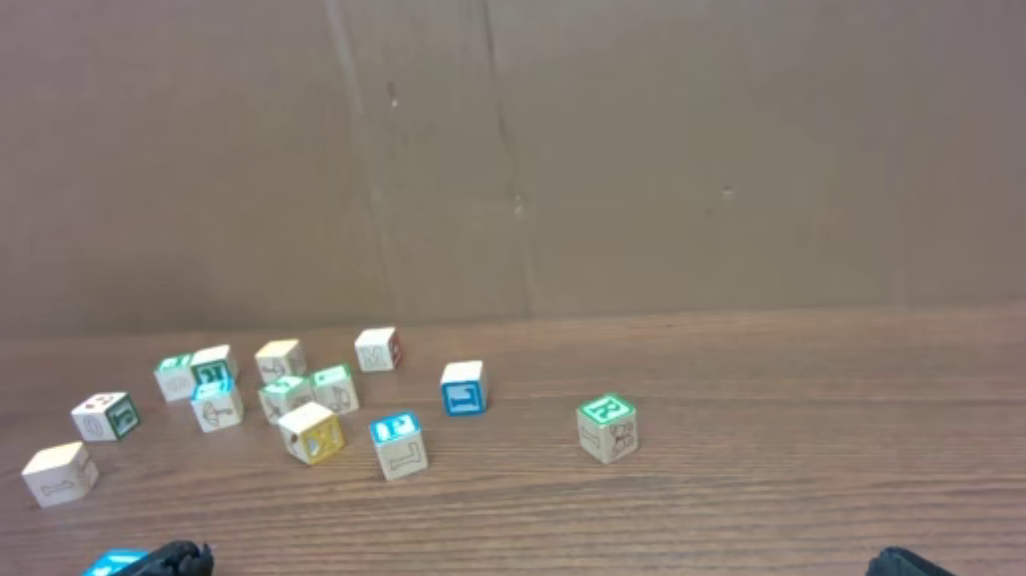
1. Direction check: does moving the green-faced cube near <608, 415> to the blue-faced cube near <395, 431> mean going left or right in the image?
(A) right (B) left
(B) left
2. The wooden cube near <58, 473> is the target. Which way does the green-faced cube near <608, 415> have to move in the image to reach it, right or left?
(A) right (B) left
(B) left
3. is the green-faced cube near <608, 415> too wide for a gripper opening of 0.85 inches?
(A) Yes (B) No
(A) Yes
